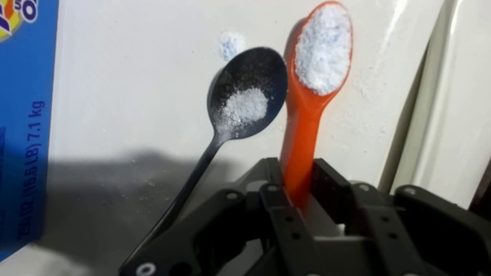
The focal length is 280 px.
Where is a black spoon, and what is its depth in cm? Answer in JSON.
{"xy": [254, 70], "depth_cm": 15.3}
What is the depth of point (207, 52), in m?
0.162
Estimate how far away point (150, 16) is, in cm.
15.7
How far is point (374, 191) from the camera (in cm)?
12.2
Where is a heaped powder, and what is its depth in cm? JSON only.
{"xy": [323, 48], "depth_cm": 14.6}
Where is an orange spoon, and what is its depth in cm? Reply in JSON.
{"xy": [305, 104], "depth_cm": 15.3}
